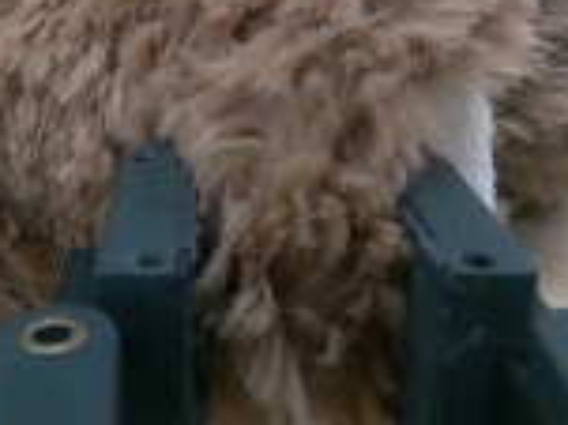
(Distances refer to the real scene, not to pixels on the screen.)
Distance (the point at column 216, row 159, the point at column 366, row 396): 3 cm
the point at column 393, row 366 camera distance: 9 cm
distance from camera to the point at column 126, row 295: 7 cm
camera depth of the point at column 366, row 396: 9 cm
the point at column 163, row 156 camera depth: 9 cm
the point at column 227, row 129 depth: 9 cm
